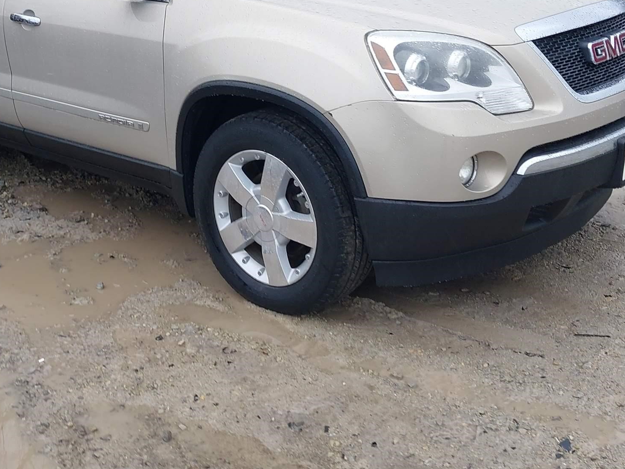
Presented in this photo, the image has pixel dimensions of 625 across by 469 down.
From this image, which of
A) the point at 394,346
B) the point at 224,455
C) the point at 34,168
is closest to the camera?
the point at 224,455

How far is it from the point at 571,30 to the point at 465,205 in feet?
2.79

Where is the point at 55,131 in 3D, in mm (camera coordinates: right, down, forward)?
(-1251, -499, 4379)

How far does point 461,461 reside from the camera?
112 inches

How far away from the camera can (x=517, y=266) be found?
417 centimetres

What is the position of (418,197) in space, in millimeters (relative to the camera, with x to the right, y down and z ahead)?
(364, -129, 3193)

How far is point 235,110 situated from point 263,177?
39 centimetres

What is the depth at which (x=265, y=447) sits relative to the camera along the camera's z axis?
9.65 feet

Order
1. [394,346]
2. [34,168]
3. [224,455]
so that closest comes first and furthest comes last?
[224,455]
[394,346]
[34,168]

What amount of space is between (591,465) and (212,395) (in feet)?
4.09

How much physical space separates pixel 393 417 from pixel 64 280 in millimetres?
1790

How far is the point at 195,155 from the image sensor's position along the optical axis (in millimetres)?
3900

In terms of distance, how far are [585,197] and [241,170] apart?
1344 millimetres

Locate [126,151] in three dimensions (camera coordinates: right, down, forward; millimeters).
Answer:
(-838, -374, 4073)

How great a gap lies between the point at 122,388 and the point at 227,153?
1.00m

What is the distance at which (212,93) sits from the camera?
3.55 meters

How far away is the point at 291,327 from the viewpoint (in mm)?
3651

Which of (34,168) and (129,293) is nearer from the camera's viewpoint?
(129,293)

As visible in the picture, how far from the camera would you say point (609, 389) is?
3199mm

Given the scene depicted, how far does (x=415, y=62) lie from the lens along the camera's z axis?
3.18 meters

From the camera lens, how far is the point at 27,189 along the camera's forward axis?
535cm

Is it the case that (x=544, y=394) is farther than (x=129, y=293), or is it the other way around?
(x=129, y=293)

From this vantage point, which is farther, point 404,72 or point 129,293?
point 129,293
